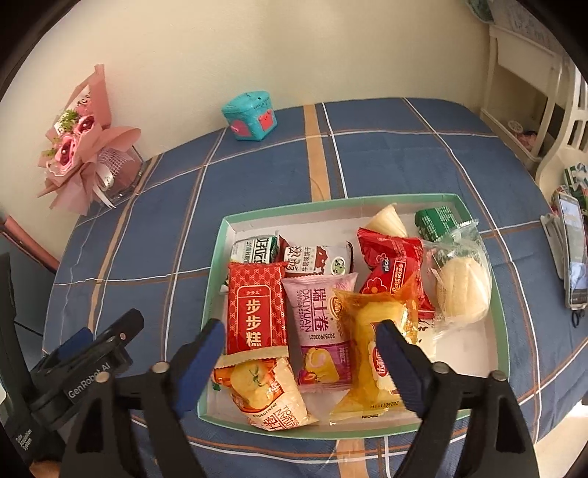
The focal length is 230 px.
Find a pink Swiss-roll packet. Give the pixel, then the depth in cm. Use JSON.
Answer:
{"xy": [319, 324], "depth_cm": 16.5}

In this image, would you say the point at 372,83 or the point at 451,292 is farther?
the point at 372,83

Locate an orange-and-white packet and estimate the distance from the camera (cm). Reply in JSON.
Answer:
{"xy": [268, 393], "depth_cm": 13.2}

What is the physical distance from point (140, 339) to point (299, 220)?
271mm

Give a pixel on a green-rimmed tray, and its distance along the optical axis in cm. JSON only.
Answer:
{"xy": [332, 204], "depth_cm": 24.8}

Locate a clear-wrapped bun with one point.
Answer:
[459,283]

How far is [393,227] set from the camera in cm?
20.8

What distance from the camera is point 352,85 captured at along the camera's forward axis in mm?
388

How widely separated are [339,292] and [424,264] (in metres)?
0.076

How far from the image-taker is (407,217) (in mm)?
245

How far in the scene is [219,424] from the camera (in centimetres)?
15.4

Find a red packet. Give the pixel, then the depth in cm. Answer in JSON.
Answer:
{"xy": [255, 305], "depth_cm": 19.3}

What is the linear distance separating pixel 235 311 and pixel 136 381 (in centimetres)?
13.4

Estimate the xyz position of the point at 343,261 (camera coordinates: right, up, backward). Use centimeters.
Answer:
(4.2, -0.3, -20.8)

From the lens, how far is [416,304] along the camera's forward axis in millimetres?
150

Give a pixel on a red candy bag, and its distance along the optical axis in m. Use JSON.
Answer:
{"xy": [393, 268], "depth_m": 0.168}

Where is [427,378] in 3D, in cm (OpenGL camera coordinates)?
(4.5, -4.2, -6.1)

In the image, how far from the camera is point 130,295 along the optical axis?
28.4cm

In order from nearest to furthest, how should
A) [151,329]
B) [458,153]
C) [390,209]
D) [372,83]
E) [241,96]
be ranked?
[390,209] < [151,329] < [458,153] < [241,96] < [372,83]

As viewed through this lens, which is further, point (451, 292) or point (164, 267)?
point (164, 267)

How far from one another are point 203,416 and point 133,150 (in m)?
0.634

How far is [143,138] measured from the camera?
0.446m

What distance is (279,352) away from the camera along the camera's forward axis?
0.133 metres
